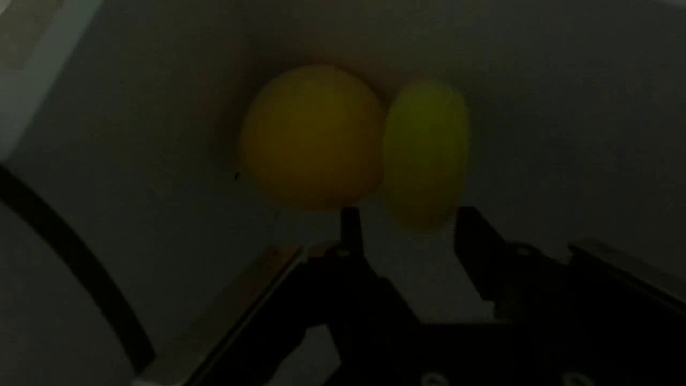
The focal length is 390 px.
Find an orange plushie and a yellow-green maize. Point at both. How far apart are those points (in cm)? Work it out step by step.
Orange plushie: at (313, 136), depth ≈ 15.6 cm
Yellow-green maize: at (426, 153), depth ≈ 14.2 cm
Difference in the image plane ≈ 4.2 cm
Depth difference = 15.6 - 14.2 = 1.4 cm
Distance = √(difference in the image plane² + depth difference²) = √(4.2² + 1.4²) = 4.4 cm
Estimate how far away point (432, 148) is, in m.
0.14
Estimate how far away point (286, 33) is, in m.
0.16
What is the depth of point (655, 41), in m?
0.10
